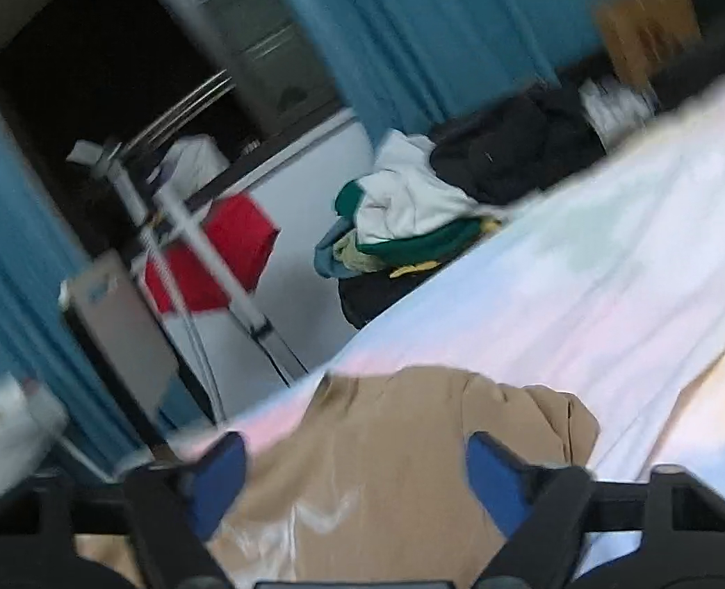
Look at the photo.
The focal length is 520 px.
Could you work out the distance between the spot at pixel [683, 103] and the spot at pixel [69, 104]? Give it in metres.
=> 2.08 m
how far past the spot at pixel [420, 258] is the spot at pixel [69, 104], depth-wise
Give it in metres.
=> 0.59 m
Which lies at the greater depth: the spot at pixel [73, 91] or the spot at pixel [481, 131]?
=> the spot at pixel [73, 91]
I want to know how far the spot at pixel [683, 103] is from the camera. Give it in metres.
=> 0.86 m
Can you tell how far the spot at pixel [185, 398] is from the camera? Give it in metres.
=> 1.79 m
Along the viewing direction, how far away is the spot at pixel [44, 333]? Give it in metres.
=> 1.68 m
